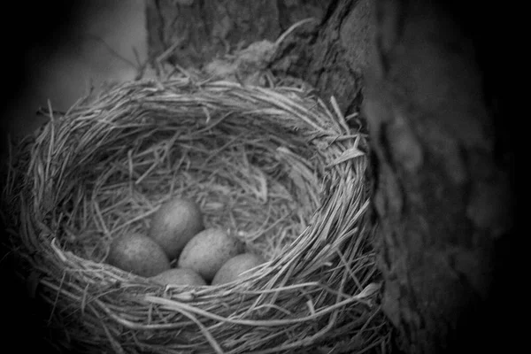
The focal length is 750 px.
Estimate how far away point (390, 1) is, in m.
0.211
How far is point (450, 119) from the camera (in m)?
0.208
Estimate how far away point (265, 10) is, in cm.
33.8
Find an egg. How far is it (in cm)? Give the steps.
Pixel: (209, 252)
Edges: (178, 265), (237, 239)
Apparent size = sqrt((237 - 178)^2 + (265 - 239)^2) = 64 px
Actual size: about 2.7 cm
Distance = focal length * actual size / apparent size = 750 * 2.7 / 64 = 31.6 cm
